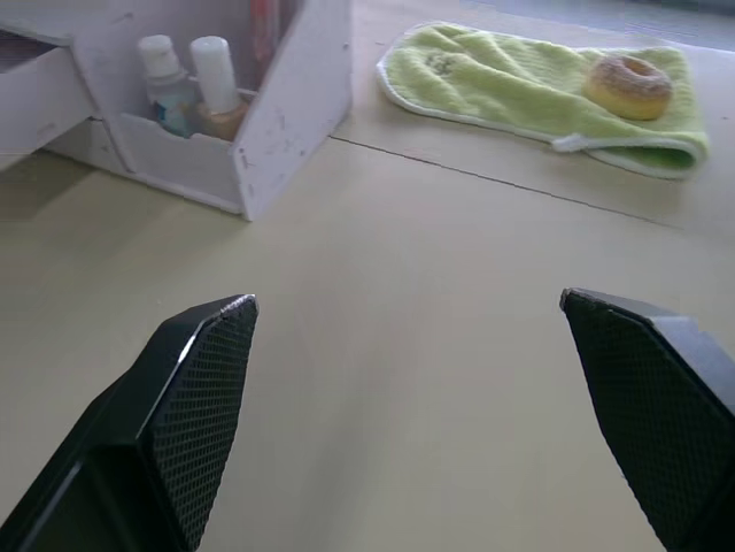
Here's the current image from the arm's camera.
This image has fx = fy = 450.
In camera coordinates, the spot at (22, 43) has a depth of 30.7 centimetres.
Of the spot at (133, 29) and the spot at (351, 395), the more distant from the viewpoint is the spot at (133, 29).
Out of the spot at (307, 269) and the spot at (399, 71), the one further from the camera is the spot at (399, 71).
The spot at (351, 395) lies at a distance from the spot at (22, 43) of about 32.7 centimetres.
